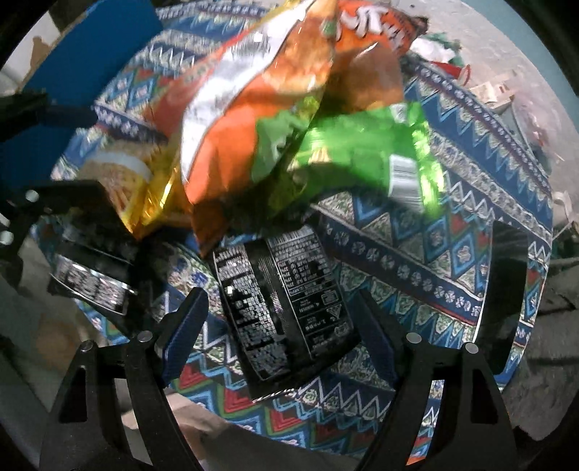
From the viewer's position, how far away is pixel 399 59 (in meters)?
0.16

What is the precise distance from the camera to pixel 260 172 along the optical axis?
0.322 ft

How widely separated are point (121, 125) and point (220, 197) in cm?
19.0

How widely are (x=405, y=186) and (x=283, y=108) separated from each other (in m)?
0.08

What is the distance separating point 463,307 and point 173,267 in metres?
0.25

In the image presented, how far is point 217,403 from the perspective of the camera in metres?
0.12

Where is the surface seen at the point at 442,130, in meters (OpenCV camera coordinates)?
(0.160, -0.102, 0.159)

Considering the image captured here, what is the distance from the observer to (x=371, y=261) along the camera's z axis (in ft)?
0.52

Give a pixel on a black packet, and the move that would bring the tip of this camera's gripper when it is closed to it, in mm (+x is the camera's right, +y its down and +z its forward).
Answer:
(286, 301), offset (2, 2, -4)

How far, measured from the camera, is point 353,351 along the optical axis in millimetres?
143

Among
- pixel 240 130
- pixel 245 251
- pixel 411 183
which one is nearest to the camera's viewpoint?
pixel 240 130

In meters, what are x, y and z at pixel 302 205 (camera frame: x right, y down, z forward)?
(0.017, -0.021, 0.166)

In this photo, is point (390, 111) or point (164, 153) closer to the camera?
point (390, 111)

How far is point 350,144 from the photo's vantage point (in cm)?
10.8

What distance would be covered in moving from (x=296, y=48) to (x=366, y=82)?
0.192ft

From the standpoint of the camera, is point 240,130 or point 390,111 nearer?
point 240,130

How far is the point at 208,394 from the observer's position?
11.9 centimetres

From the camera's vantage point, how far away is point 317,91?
0.10 metres
